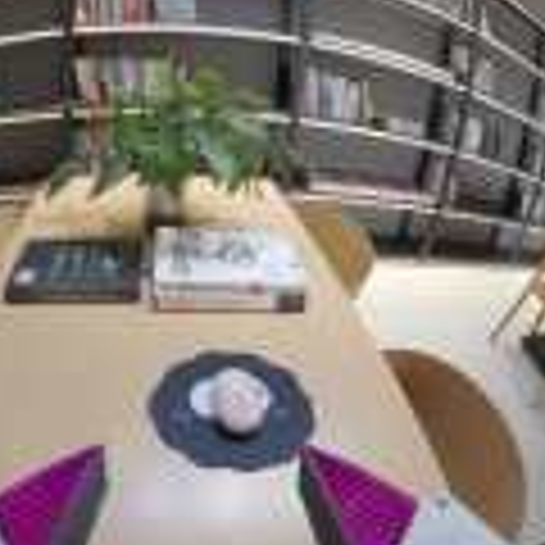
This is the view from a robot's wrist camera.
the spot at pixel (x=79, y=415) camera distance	44 cm.
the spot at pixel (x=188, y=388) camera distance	52 cm.
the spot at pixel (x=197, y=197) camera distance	107 cm.
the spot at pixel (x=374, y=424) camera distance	52 cm.
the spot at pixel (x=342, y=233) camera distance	113 cm.
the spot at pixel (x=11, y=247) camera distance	73 cm.
